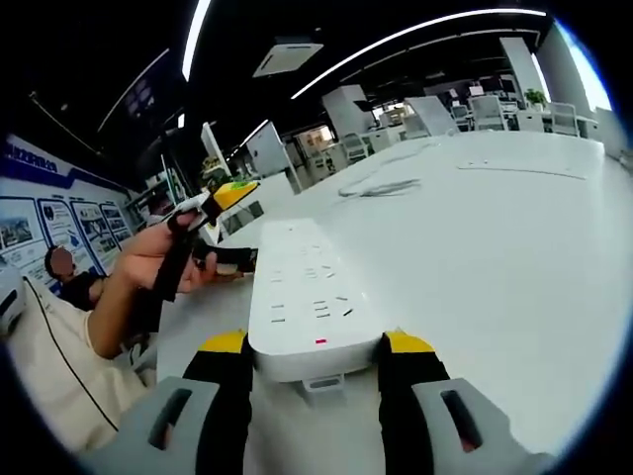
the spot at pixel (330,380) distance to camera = 9.8 centimetres
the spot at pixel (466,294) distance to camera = 11.6 centimetres
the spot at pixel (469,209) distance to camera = 20.6 centimetres
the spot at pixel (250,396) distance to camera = 10.9 centimetres
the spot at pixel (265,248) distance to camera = 20.4 centimetres
